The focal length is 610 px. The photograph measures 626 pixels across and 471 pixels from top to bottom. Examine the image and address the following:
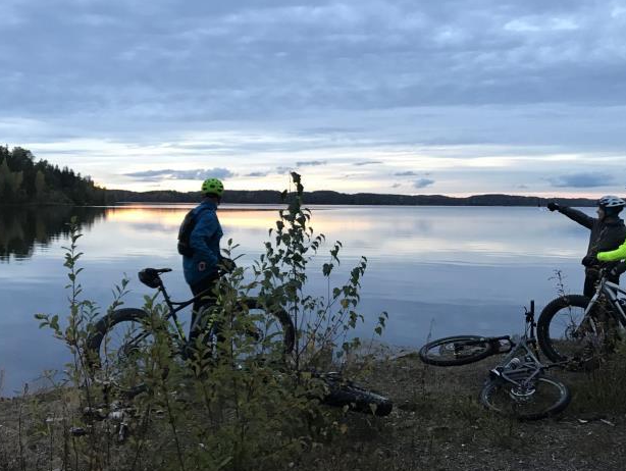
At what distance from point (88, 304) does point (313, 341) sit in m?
2.28

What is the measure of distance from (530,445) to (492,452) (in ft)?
1.29

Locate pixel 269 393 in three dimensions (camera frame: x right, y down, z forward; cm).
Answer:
(-30, 109, 423)

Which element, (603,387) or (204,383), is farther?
(603,387)

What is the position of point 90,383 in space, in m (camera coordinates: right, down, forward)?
(-1.69, 1.13, 4.67)

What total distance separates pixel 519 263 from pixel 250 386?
2719 cm

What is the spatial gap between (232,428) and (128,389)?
0.75 m

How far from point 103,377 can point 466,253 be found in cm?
3252

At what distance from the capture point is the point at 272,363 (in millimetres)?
4626

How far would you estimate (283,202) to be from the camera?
5.26 m

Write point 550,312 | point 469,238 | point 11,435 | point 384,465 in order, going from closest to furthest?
point 384,465 < point 11,435 < point 550,312 < point 469,238

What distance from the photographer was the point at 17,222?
65.2 m

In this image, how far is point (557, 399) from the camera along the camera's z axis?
20.1 feet

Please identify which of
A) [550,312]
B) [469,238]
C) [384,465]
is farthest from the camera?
[469,238]

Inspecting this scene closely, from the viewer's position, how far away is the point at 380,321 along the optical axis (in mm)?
5473

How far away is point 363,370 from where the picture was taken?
5228mm

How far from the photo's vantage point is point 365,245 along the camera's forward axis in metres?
40.3

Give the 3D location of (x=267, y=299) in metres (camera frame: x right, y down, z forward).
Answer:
(-0.38, 0.54, 5.13)

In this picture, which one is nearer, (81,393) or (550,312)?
(81,393)

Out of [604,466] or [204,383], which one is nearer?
[204,383]

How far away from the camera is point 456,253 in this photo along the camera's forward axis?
35252mm

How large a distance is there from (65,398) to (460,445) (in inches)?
130

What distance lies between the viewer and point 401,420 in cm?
593
